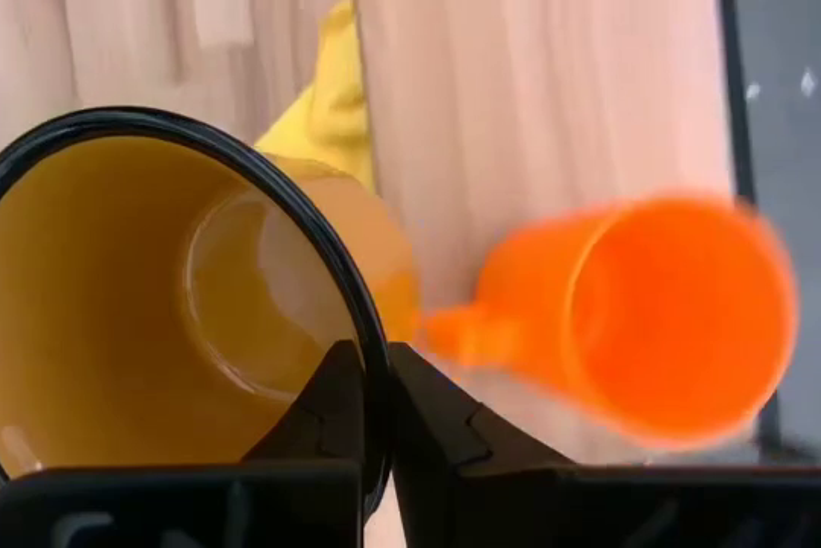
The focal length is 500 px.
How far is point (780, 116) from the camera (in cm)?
128.5
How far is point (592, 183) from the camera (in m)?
0.261
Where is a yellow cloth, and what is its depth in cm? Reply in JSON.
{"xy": [320, 131], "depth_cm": 36.0}
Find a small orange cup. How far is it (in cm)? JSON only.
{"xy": [634, 309], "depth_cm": 23.1}
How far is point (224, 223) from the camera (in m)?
0.163
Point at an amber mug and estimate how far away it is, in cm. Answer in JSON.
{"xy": [168, 271], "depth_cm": 15.9}
